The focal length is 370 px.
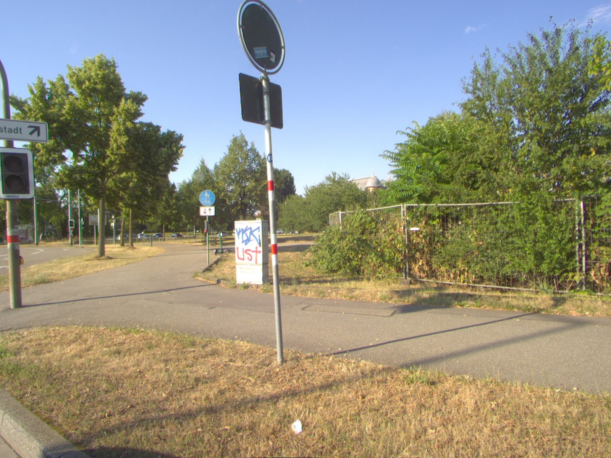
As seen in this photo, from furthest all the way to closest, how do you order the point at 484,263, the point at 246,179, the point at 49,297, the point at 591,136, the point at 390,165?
the point at 246,179 > the point at 390,165 > the point at 484,263 > the point at 49,297 > the point at 591,136

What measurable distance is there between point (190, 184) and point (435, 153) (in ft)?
113

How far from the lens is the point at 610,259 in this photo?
7121 mm

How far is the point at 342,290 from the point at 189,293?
3.40m

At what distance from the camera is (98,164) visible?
18.8 m

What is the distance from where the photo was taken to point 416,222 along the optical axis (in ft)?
32.2

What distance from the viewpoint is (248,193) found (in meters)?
30.3

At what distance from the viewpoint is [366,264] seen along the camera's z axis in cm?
1104

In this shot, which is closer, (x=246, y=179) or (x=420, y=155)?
(x=420, y=155)

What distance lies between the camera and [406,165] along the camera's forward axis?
1090 centimetres

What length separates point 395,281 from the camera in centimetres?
972

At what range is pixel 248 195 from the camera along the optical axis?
30783 mm

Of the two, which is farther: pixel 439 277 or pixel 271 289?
pixel 439 277

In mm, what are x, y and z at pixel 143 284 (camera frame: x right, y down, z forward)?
(-4458, 1463, 10024)

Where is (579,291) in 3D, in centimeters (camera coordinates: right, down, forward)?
(529, 116, 757)

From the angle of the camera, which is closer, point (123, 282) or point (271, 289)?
point (271, 289)

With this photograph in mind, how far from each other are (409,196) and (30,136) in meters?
9.27

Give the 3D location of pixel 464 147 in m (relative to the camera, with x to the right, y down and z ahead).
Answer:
(3.82, -1.88, 9.30)

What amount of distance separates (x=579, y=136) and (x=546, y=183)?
1027 mm

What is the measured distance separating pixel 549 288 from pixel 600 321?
2416 mm

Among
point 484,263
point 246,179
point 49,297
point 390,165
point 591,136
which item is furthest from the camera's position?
point 246,179

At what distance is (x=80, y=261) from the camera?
17556 mm

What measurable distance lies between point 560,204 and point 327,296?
5083mm
